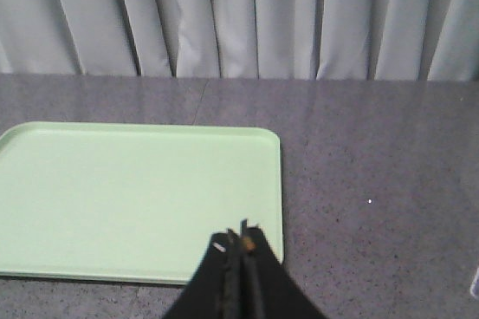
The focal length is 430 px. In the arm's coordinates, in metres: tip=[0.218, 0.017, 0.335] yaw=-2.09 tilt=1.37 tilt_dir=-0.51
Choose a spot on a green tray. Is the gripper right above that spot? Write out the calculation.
Green tray: pixel (116, 202)
Going straight down, the gripper lands: below the image
Gap right in the image ≈ -0.144 m
Gap up in the image ≈ 0.288 m
Image right, in the arm's axes = (cos(yaw), sin(yaw)) = (cos(-2.09), sin(-2.09)) = (-0.496, -0.868)
Image up, in the arm's axes = (-sin(yaw), cos(yaw)) = (0.868, -0.496)
Move = gap right · image right + gap up · image up = -0.144 · (-0.496, -0.868) + 0.288 · (0.868, -0.496) = (0.321, -0.018) m
New position = tip + move = (0.218, 0.017) + (0.321, -0.018) = (0.539, -0.001) m
Length of the move = √(0.321² + (-0.018)²) = 0.322 m
Lined up (within 0.02 m)? 0.322 ≥ 0.02, so no
